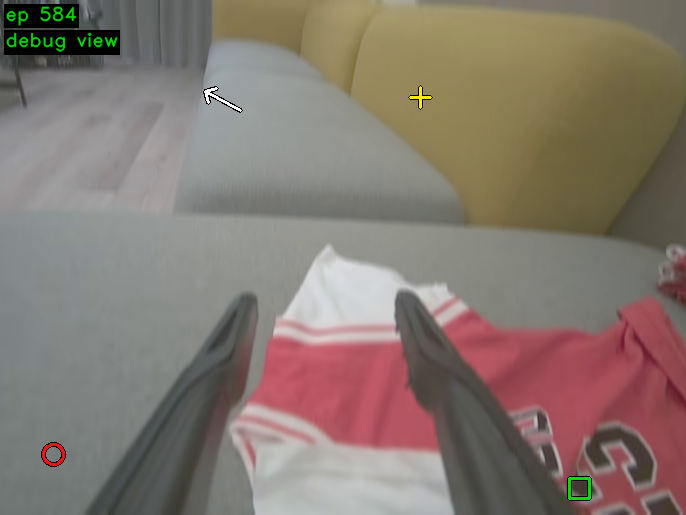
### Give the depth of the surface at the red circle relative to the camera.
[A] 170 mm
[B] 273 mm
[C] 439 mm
[A] 170 mm

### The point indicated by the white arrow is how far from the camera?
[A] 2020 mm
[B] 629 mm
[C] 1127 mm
[C] 1127 mm

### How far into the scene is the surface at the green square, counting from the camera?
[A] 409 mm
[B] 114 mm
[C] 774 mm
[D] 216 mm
[D] 216 mm

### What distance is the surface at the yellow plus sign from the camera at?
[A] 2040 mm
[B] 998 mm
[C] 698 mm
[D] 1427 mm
[B] 998 mm

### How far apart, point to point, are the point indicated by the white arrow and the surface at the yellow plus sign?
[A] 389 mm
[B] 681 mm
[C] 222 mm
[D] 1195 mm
[B] 681 mm

